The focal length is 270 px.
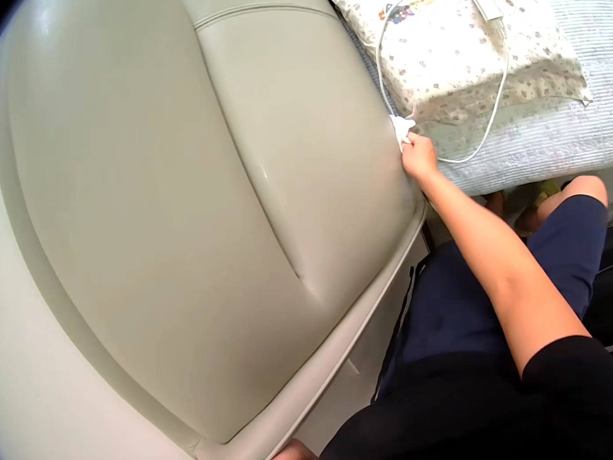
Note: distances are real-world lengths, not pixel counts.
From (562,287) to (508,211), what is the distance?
28.79 inches

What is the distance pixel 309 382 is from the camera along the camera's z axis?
28.2 cm

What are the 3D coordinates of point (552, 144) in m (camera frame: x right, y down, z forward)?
(0.488, -0.193, 0.366)

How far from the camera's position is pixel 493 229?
0.941ft

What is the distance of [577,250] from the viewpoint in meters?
0.274

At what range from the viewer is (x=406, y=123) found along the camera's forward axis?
45.7 cm

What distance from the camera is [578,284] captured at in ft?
0.864

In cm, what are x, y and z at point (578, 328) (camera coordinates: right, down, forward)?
(25.6, 9.3, 14.9)

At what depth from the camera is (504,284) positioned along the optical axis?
25.1cm

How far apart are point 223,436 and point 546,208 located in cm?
73.7

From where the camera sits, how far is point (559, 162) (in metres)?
0.374

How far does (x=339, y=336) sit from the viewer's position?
1.081 ft

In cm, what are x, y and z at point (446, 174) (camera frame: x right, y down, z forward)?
(30.8, -13.1, 54.4)

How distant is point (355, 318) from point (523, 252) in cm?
23.7

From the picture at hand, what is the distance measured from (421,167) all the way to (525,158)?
269 millimetres

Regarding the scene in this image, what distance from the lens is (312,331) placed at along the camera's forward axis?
0.311m

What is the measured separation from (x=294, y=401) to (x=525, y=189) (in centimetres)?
104.2

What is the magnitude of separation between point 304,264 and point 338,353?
119mm
